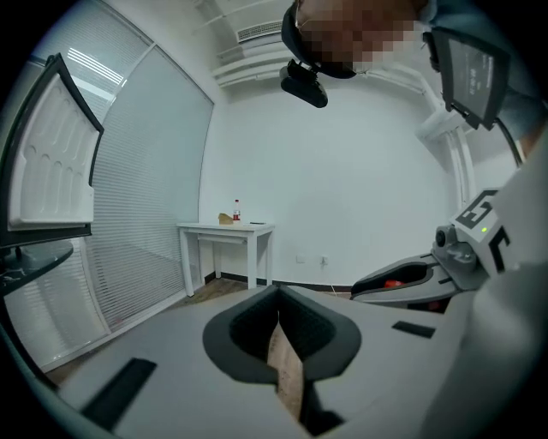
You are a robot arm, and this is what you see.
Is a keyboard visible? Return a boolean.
false
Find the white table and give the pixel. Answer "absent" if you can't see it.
<226, 230>
